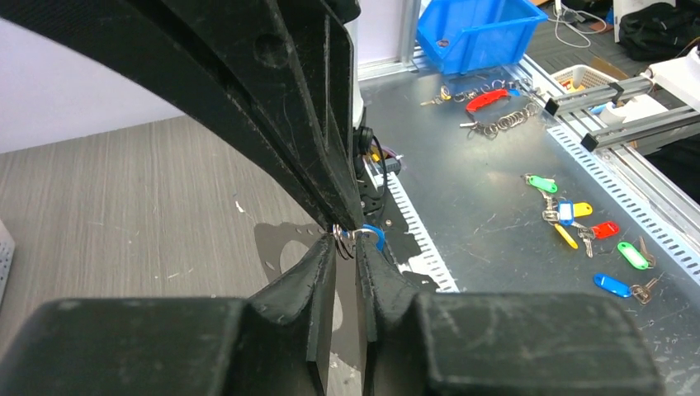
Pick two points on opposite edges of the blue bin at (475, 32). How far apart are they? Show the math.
True size ≈ 25.6 cm
Edge pixels: (417, 37), (532, 37)
Size in pixels = 532 - 417 = 115 px
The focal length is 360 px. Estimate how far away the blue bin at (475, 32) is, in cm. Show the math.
Distance from the camera = focal length × true size / size in pixels = 360 × 25.6 / 115 = 80.1 cm
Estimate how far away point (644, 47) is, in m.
2.243
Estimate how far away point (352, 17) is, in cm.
13.8
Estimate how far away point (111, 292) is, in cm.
52.2
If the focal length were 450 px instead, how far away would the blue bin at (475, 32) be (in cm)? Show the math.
Distance from the camera = focal length × true size / size in pixels = 450 × 25.6 / 115 = 100.2 cm
